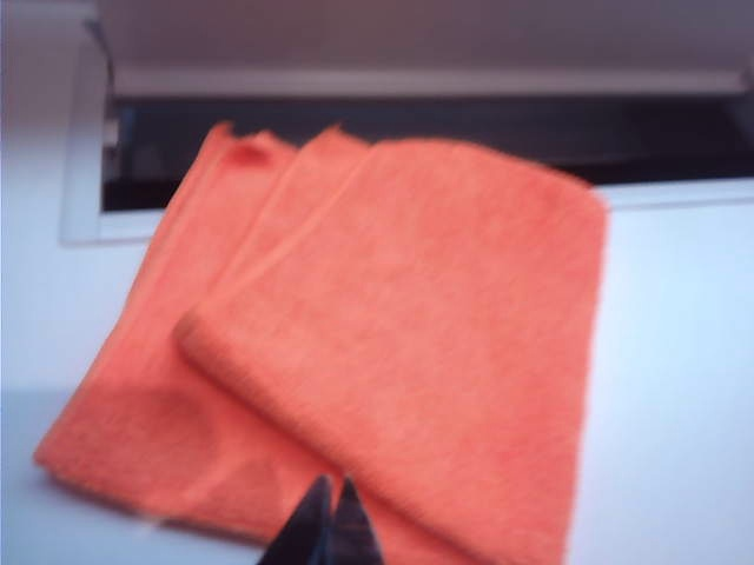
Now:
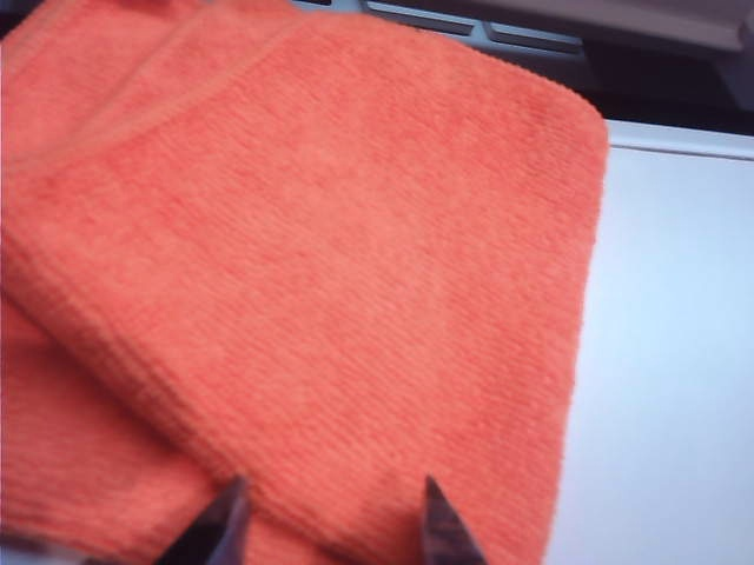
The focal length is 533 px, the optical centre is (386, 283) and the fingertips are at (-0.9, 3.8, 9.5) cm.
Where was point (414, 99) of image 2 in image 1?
[452, 204]
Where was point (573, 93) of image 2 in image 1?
[578, 181]
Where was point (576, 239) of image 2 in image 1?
[585, 300]
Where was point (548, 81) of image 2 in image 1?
[557, 173]
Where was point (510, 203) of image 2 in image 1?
[532, 276]
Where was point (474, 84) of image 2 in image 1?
[497, 184]
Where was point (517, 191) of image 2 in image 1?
[536, 266]
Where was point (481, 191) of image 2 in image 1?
[508, 269]
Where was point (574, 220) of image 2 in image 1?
[582, 285]
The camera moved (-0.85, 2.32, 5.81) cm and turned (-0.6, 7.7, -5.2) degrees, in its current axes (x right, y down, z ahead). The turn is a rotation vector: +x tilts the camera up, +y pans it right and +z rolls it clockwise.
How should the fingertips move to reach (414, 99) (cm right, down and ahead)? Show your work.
In image 1: (452, 204)
Lens distortion: small
With the camera's turn undone = (452, 204) rotated by (0.6, -7.7, 5.2) degrees = (387, 202)
Disparity in y = 202 - 99 = 103 px
Pixels from centre = 202 - 283 = -81 px
Depth = (focal length * move down - pixels from centre * move ahead) / disparity = (533 * 2.32 - (-81) * 5.81) / 103 = (1236.56 - (-470.61)) / 103 = 1707.17 / 103 = 16.6 cm
Right of the camera = (x - centre x) * depth / focal length = (414 - 386) * 16.6 / 533 = 0.9 cm
Down from the camera = (y - centre y) * depth / focal length = (99 - 283) * 16.6 / 533 = -5.7 cm
From the fingertips = (right, down, depth) - fingertips = (0.9, -5.7, 16.6) - (-0.9, 3.8, 9.5) = (1.8, -9.5, 7.1) cm
Between the fingers? no
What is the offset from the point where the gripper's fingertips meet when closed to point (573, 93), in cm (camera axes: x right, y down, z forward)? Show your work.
In image 1: (578, 181)
Lens distortion: small
With the camera's turn undone = (578, 181) rotated by (0.6, -7.7, 5.2) degrees = (509, 193)
Disparity in y = 193 - 93 = 100 px
Pixels from centre = 193 - 283 = -90 px
Depth = (focal length * move down - pixels from centre * move ahead) / disparity = (533 * 2.32 - (-90) * 5.81) / 100 = (1236.56 - (-522.9)) / 100 = 1759.46 / 100 = 17.6 cm
Right of the camera = (x - centre x) * depth / focal length = (573 - 386) * 17.6 / 533 = 6.2 cm
Down from the camera = (y - centre y) * depth / focal length = (93 - 283) * 17.6 / 533 = -6.3 cm
From the fingertips = (right, down, depth) - fingertips = (6.2, -6.3, 17.6) - (-0.9, 3.8, 9.5) = (7.1, -10.1, 8.1) cm
Between the fingers? no
